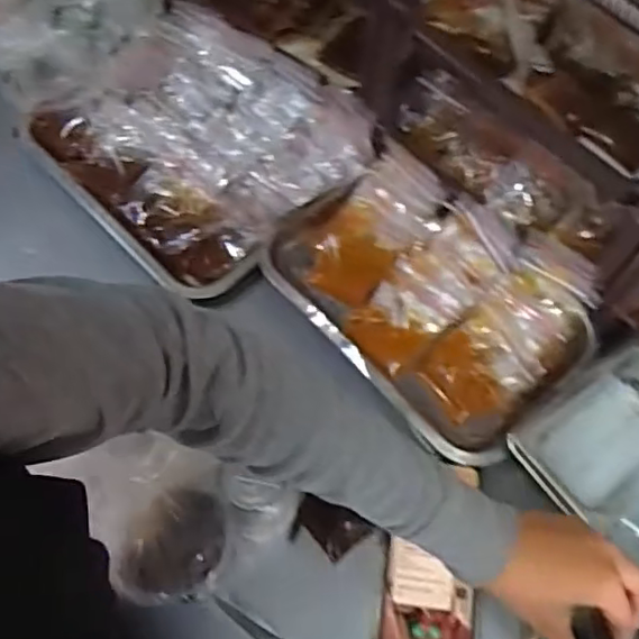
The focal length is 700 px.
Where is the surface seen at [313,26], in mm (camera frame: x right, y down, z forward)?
(-6, -336, 800)

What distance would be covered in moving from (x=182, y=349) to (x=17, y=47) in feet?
1.391

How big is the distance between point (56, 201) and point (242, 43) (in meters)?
0.253

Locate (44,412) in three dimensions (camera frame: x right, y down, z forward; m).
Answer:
(-0.127, 0.043, 0.330)

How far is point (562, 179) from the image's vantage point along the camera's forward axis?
695 millimetres

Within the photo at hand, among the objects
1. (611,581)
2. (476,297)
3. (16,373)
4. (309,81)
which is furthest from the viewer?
(309,81)

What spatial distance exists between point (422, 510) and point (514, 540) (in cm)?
6.4

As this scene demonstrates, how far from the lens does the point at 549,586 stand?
0.425 m

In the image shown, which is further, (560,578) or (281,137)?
(281,137)

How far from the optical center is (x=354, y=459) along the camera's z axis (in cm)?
41.9

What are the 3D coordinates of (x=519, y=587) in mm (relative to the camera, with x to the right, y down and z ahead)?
(123, 165, 428)

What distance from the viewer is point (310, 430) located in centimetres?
41.5

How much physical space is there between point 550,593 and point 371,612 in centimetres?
16.8

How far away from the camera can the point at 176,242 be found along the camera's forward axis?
67.4 cm

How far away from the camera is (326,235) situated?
685mm

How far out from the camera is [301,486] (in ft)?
1.445

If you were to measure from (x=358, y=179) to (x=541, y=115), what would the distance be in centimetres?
19.3

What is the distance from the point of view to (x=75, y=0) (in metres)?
0.745

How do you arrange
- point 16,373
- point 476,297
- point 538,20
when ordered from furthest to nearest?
1. point 476,297
2. point 538,20
3. point 16,373

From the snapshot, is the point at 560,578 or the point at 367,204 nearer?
the point at 560,578

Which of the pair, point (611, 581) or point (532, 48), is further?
point (532, 48)

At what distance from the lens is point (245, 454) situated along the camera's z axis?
0.432 m

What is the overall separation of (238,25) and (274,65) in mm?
60
